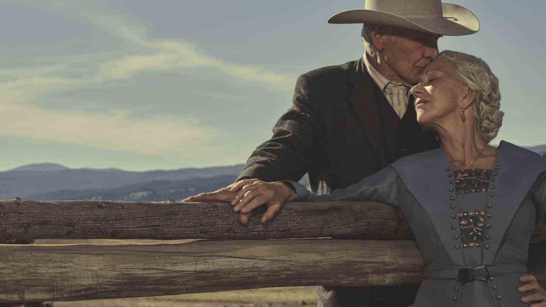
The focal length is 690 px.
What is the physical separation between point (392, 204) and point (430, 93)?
26.3 inches

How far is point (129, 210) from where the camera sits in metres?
3.36

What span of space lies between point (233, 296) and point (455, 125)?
67725mm

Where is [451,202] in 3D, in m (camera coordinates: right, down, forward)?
(0.88, 0.24, 3.46)

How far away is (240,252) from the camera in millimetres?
3561

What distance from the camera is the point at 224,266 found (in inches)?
139

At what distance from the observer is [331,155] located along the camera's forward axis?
4.17 meters

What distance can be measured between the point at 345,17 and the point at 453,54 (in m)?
0.76

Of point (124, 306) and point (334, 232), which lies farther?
point (124, 306)

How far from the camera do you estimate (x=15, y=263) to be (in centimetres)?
320

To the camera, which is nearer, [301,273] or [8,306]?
[301,273]

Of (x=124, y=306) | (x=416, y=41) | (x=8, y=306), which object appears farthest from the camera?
(x=124, y=306)

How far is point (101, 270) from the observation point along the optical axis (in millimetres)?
3319

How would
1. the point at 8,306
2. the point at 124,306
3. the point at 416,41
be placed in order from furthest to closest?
the point at 124,306 → the point at 8,306 → the point at 416,41

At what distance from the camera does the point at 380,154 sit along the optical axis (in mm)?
4124

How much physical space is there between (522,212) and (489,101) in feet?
1.90

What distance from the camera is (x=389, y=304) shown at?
419 cm

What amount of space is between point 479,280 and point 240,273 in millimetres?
1176

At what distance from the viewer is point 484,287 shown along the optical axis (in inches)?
133

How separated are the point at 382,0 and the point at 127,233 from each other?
6.75ft

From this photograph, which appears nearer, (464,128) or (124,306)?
(464,128)

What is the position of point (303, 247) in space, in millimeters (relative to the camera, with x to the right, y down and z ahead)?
(163, 502, 3722)

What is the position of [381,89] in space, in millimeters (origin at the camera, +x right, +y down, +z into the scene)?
(663, -391, 4252)
